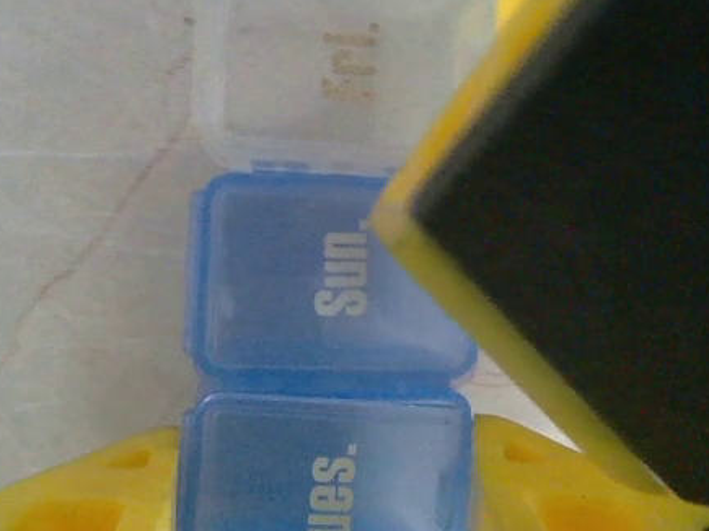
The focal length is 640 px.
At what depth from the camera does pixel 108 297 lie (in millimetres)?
101

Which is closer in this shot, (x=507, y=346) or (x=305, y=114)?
(x=507, y=346)

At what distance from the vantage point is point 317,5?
0.088 m

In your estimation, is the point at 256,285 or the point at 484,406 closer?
the point at 256,285

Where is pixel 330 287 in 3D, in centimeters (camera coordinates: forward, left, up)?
(8.5, 0.3, -0.3)

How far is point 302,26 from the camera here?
0.088 meters

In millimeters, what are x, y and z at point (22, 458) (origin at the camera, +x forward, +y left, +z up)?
(100, 53, -31)

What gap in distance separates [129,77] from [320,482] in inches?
2.64

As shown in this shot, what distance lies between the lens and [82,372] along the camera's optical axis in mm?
101

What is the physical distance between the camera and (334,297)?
0.085 m

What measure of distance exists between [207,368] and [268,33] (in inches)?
1.86

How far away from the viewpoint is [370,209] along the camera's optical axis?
0.279 ft

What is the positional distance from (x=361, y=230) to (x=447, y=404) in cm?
2.6

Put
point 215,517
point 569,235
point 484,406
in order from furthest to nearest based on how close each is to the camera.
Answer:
point 484,406 > point 215,517 > point 569,235

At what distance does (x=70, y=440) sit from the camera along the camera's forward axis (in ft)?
0.334

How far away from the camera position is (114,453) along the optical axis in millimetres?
81

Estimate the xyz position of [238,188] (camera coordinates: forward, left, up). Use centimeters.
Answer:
(8.2, 1.5, 1.0)

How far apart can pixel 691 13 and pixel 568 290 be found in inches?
0.81

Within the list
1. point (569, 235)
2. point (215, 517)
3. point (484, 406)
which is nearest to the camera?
point (569, 235)

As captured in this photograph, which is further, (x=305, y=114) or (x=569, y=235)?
(x=305, y=114)

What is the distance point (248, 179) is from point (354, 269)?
0.060ft

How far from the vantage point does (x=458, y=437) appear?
8.7 centimetres
